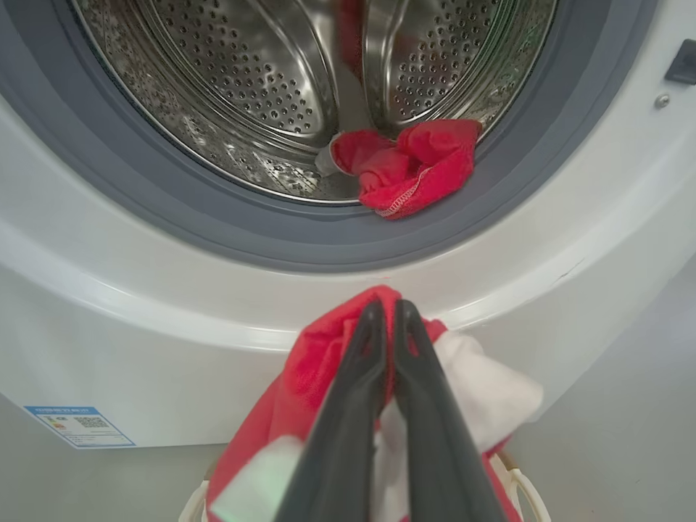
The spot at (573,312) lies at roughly 11.5 inches from the camera.
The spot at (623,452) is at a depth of 17.4 inches.
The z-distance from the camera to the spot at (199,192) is 10.2 inches.
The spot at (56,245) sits 10.2 inches from the camera.
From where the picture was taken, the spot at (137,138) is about 9.5 inches away.
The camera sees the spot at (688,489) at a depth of 15.9 inches.
